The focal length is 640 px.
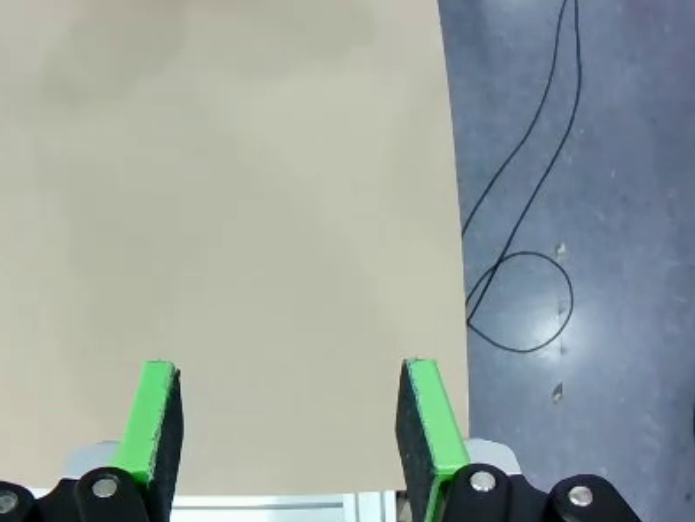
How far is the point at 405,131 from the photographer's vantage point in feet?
1.799

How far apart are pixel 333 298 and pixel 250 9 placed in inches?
10.63

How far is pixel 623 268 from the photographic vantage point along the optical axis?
4.618ft

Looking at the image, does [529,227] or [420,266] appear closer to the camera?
[420,266]

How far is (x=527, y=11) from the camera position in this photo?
4.526 ft

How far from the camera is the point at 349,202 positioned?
0.553 metres

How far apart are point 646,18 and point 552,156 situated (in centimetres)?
43.8

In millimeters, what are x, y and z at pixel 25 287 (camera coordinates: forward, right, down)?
(560, -308, 28)

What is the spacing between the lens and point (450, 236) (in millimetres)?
553

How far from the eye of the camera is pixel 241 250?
1.824 feet

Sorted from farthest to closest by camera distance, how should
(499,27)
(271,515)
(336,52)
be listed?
1. (499,27)
2. (271,515)
3. (336,52)

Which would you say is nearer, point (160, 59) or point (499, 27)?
point (160, 59)

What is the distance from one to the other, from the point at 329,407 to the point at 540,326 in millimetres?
973

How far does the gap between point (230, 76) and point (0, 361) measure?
360mm

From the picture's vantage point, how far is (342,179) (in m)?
0.552

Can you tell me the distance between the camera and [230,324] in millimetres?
560

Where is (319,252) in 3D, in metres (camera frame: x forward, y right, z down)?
(0.555, -0.024, -0.008)

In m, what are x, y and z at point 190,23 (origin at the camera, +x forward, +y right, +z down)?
(0.544, -0.141, -0.217)

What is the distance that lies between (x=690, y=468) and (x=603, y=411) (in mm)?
330

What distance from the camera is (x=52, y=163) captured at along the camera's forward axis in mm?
553

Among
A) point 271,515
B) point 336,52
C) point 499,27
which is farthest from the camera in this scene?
point 499,27

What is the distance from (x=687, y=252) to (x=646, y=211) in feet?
0.493

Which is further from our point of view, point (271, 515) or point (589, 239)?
point (589, 239)
